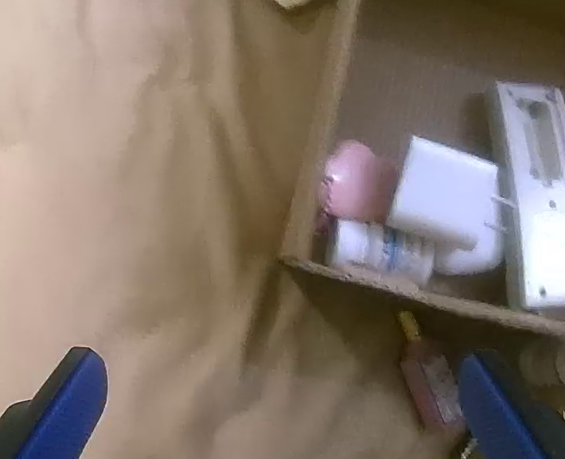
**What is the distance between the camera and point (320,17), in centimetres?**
~27.5 cm.

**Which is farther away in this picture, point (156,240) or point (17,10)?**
Point (17,10).

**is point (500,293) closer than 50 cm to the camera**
Yes.

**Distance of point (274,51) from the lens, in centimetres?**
~26.5 cm.

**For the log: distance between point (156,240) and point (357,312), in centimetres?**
~10.1 cm.

